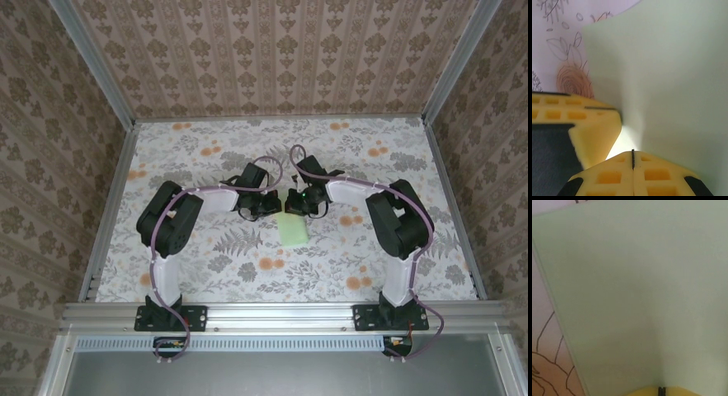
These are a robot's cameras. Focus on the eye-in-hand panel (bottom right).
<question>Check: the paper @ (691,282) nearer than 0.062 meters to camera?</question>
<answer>No.</answer>
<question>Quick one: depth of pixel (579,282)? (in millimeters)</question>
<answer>74 millimeters.</answer>
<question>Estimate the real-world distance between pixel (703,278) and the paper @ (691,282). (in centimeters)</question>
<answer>0.5 centimeters.</answer>
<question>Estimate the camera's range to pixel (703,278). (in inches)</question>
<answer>3.7 inches.</answer>
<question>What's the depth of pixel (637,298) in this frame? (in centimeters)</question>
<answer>8.3 centimeters.</answer>
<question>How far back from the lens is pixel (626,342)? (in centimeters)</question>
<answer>8.4 centimeters.</answer>
